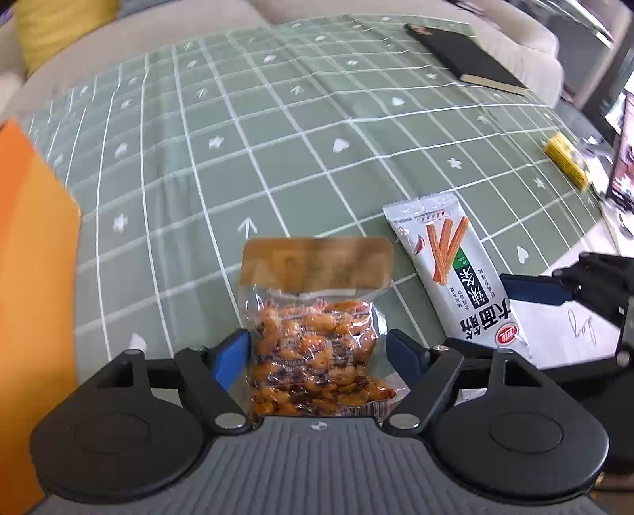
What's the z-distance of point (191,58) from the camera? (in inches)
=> Maybe 13 inches.
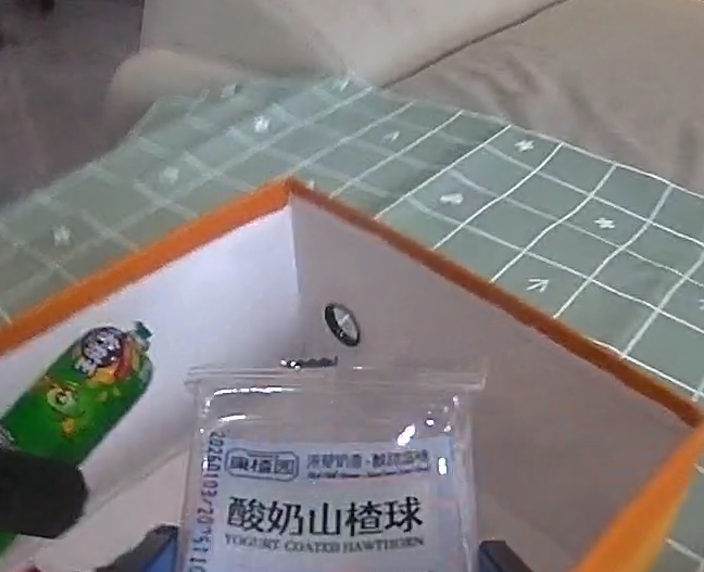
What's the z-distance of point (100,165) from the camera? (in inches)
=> Maybe 25 inches.
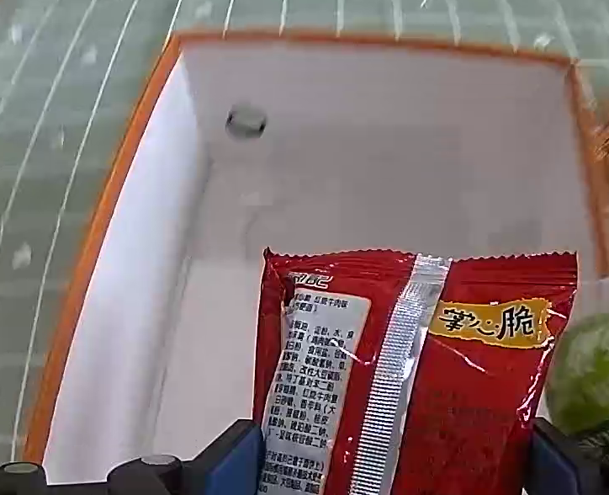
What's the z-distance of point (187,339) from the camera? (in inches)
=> Maybe 14 inches.
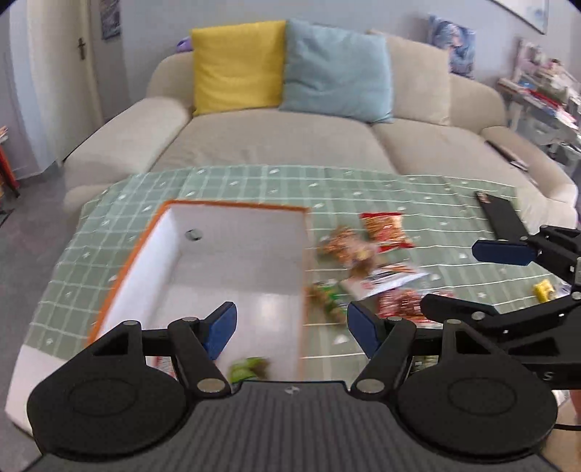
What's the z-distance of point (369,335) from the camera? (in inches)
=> Maybe 4 inches.
